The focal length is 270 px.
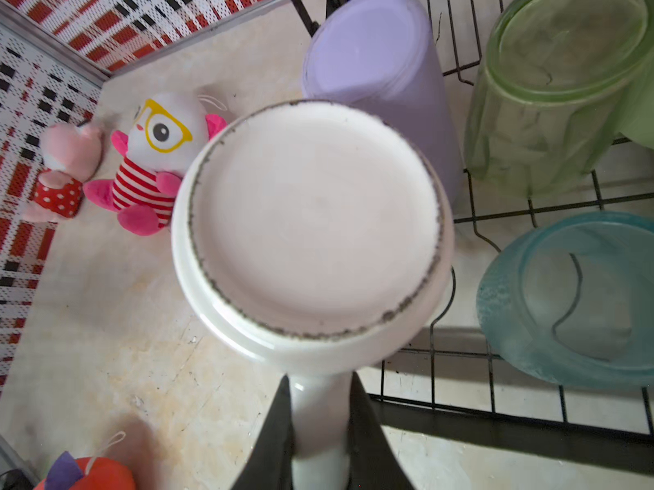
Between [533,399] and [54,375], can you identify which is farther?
[54,375]

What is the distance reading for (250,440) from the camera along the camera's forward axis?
0.896 ft

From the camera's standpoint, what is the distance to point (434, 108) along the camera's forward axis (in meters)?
0.135

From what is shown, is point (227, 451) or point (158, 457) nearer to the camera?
point (227, 451)

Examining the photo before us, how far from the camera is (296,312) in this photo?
0.215ft

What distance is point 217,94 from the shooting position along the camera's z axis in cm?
42.7

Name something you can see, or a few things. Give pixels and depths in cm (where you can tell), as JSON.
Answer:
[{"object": "white mug", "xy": [313, 221], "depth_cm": 7.4}, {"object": "green tumbler", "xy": [546, 98], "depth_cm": 12.8}, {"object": "teal cup", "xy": [601, 296]}]

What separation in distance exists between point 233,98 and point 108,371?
41.7 cm

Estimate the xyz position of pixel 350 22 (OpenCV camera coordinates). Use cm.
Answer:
(1.1, -9.8, 12.9)

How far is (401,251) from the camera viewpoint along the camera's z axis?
2.83 inches

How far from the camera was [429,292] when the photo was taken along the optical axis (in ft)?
0.229

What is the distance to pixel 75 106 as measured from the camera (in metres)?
0.645

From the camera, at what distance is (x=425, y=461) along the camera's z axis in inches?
8.23

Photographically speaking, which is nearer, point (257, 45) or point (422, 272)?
point (422, 272)

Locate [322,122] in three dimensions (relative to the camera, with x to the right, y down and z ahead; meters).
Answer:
(-0.001, -0.036, 0.085)

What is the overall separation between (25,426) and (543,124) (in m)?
0.768

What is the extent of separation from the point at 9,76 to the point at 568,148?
3.059ft

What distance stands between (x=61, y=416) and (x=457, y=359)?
22.50 inches
